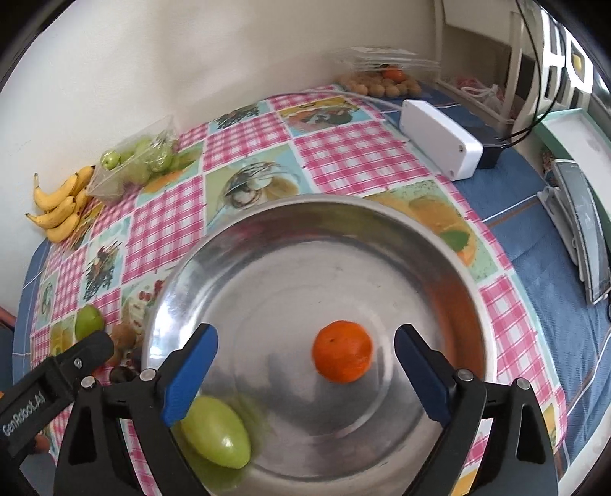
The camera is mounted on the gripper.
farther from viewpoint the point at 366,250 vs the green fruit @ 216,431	the point at 366,250
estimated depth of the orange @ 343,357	12 cm
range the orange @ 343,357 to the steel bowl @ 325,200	11 cm
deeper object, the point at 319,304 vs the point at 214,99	the point at 214,99
